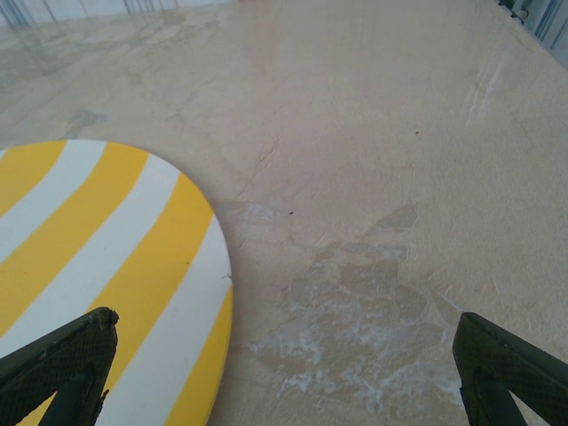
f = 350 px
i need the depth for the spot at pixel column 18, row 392 2.4 inches
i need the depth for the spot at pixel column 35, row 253 7.4 inches
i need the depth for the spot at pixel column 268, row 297 6.7 inches
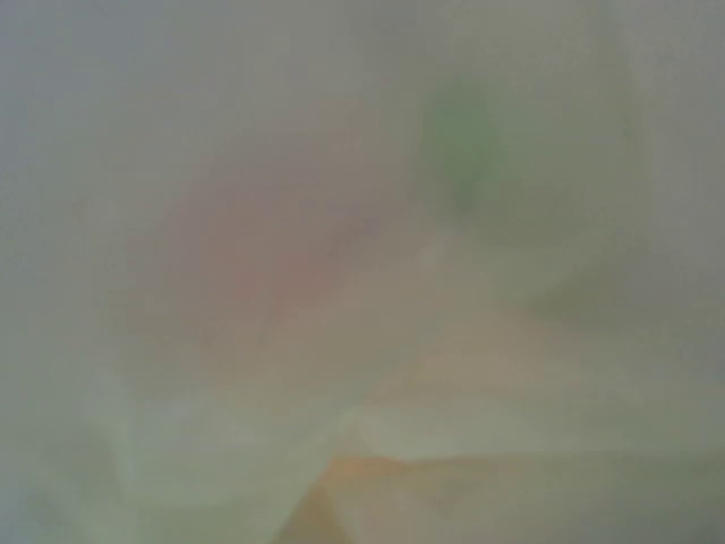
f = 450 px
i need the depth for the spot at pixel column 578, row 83 11.1 inches
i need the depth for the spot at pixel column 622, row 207 10.4 inches
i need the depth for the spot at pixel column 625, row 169 10.7 inches
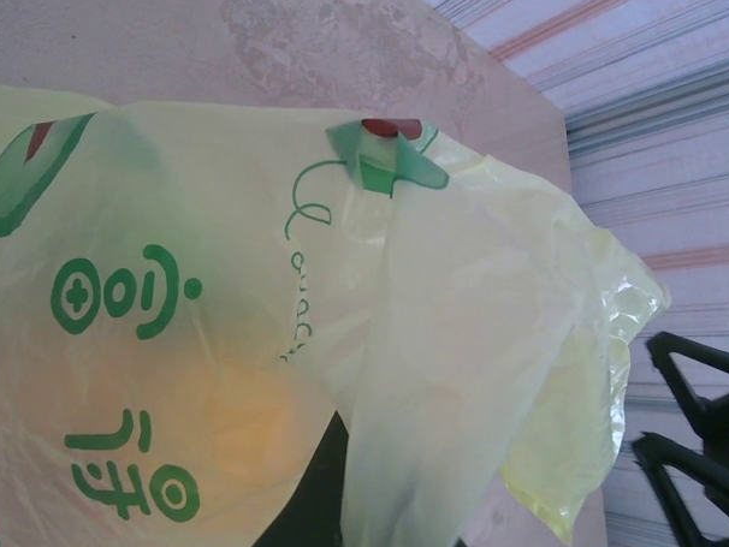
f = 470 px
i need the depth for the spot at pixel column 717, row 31 24.0 inches
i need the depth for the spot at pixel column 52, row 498 8.0 inches
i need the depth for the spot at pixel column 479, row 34 23.6 inches
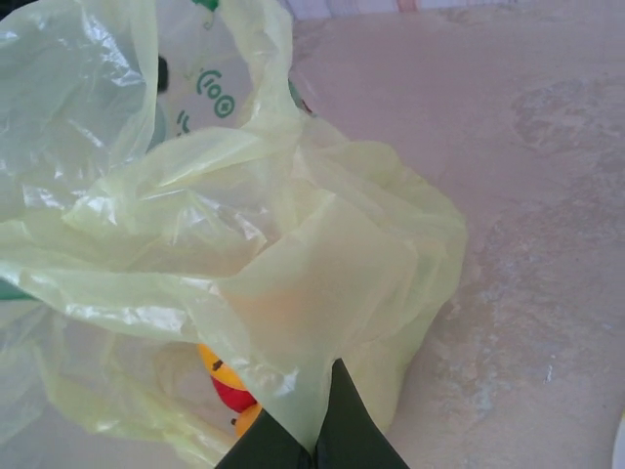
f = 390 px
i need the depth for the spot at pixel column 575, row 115 12.7 inches
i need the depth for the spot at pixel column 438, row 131 15.2 inches
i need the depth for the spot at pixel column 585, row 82 13.1 inches
